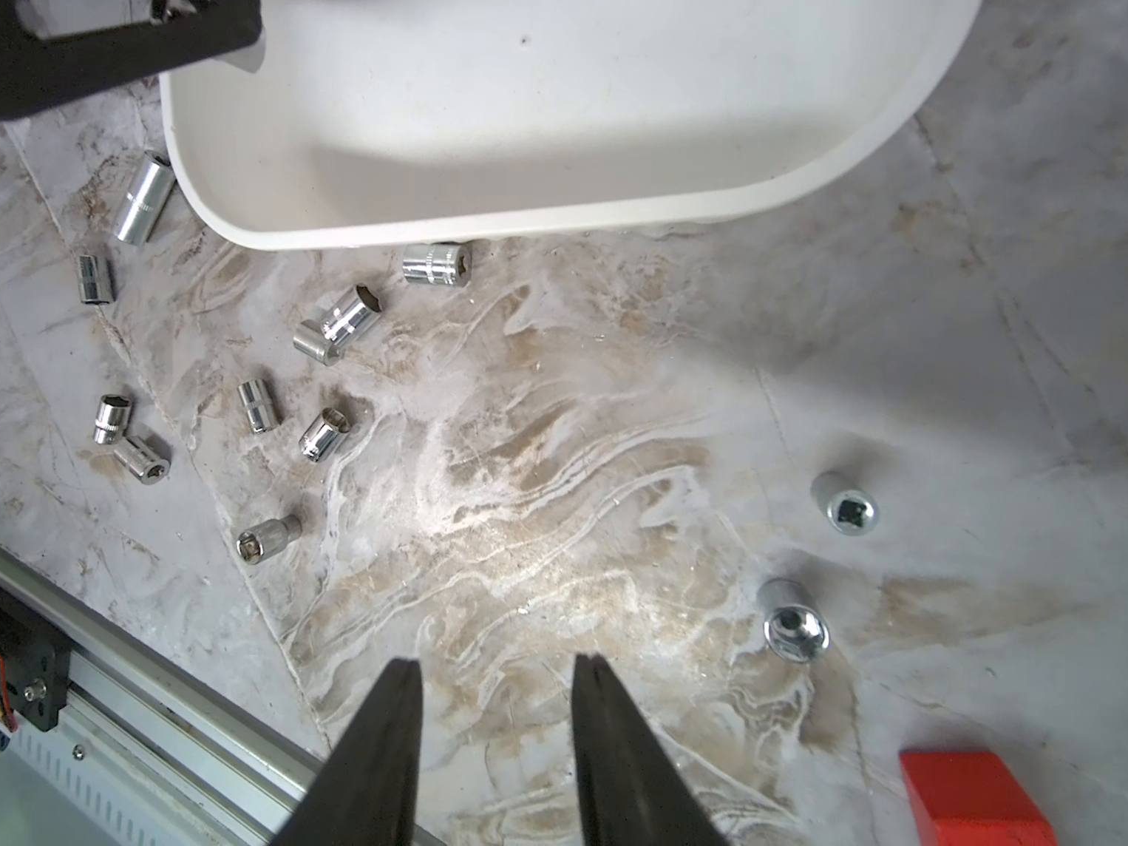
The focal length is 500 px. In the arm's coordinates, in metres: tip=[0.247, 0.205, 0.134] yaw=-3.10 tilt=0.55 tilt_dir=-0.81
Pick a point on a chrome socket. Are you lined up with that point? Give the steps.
Chrome socket: pixel (329, 428)
Where the gripper would land: (611, 513)
Error right in the image ≈ -0.129 m
Error up in the image ≈ 0.028 m
Image right, in the arm's axes = (cos(yaw), sin(yaw)) = (cos(-3.10), sin(-3.10)) = (-0.999, -0.042)
Image up, in the arm's axes = (-sin(yaw), cos(yaw)) = (0.042, -0.999)
Move = error right * image right + error up * image up = -0.129 * (-0.999, -0.042) + 0.028 * (0.042, -0.999) = (0.130, -0.023) m
Target = tip + move = (0.247, 0.205) + (0.130, -0.023) = (0.377, 0.182) m
Length of the move = sqrt(0.130^2 + (-0.023)^2) = 0.132 m
Lined up (within 0.02 m)? 0.132 >= 0.02, so no
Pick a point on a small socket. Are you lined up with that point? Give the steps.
Small socket: pixel (137, 455)
Where the gripper would land: (611, 513)
Error right in the image ≈ -0.267 m
Error up in the image ≈ 0.007 m
Image right, in the arm's axes = (cos(yaw), sin(yaw)) = (cos(-3.10), sin(-3.10)) = (-0.999, -0.042)
Image up, in the arm's axes = (-sin(yaw), cos(yaw)) = (0.042, -0.999)
Move = error right * image right + error up * image up = -0.267 * (-0.999, -0.042) + 0.007 * (0.042, -0.999) = (0.267, 0.004) m
Target = tip + move = (0.247, 0.205) + (0.267, 0.004) = (0.514, 0.209) m
Length of the move = sqrt(0.267^2 + 0.004^2) = 0.267 m
Lined up (within 0.02 m)? 0.267 >= 0.02, so no
